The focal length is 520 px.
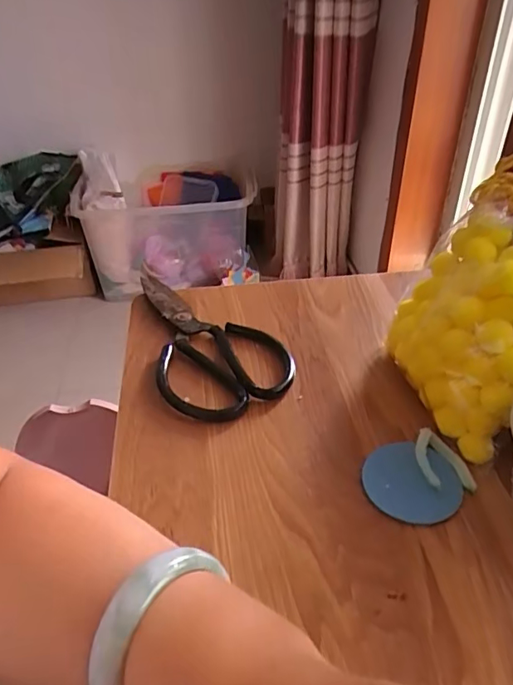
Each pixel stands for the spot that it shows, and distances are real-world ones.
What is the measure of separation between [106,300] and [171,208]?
39.5cm

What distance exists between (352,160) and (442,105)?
0.283 meters

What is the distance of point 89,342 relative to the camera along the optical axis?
1.762m

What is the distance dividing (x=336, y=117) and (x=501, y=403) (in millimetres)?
1109

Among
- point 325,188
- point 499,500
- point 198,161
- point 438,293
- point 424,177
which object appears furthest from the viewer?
point 198,161

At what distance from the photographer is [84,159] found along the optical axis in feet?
5.212

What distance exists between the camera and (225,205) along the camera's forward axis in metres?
1.452

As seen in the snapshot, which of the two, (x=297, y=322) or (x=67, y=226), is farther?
(x=67, y=226)

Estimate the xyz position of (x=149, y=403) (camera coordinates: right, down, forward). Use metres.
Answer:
(-0.076, 0.043, 0.369)

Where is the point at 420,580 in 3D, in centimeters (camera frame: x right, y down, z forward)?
(8.5, 12.4, 26.9)

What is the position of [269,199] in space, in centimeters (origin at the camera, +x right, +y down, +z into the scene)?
(4.2, -46.5, 169.0)

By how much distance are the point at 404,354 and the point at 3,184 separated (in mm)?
1458

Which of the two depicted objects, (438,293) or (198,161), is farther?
(198,161)

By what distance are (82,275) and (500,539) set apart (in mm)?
1456

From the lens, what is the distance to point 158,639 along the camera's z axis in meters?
0.187

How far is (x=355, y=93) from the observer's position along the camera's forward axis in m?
1.268

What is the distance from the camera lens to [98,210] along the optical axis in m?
1.446

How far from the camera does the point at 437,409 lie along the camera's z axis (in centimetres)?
33.6

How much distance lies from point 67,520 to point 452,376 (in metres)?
0.232

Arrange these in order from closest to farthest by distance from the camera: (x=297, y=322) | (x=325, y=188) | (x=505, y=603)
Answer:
(x=505, y=603)
(x=297, y=322)
(x=325, y=188)

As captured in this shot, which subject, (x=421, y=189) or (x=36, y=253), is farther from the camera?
(x=36, y=253)

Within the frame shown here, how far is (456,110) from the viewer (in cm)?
104.6

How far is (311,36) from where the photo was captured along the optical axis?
1093 mm
